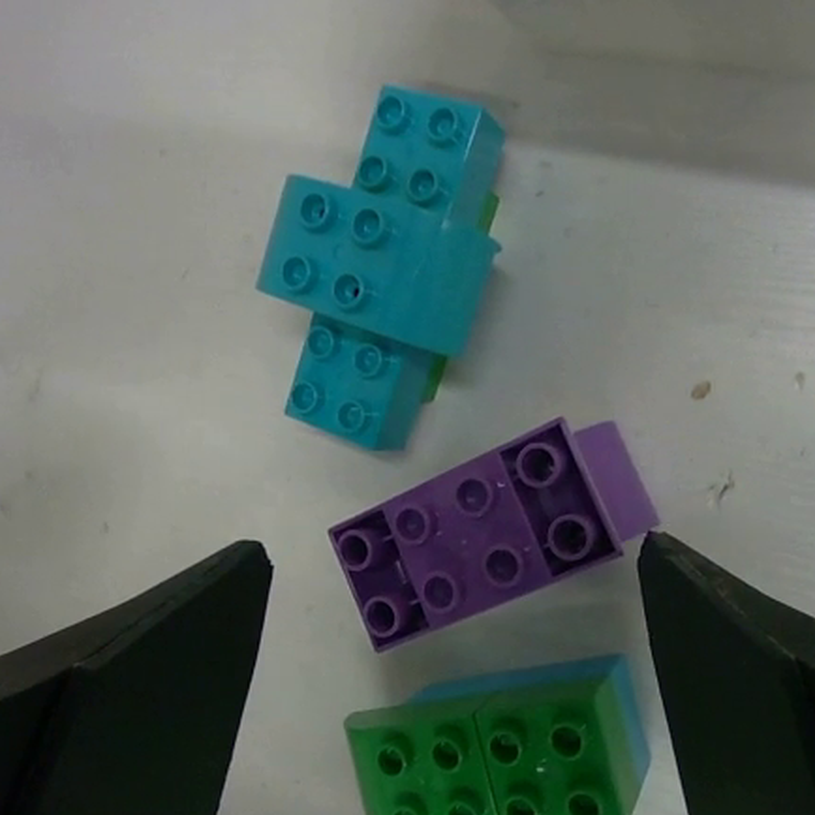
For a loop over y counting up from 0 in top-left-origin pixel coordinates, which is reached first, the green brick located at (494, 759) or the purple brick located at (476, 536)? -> the purple brick
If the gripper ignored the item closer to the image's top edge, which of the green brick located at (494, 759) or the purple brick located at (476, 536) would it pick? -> the green brick
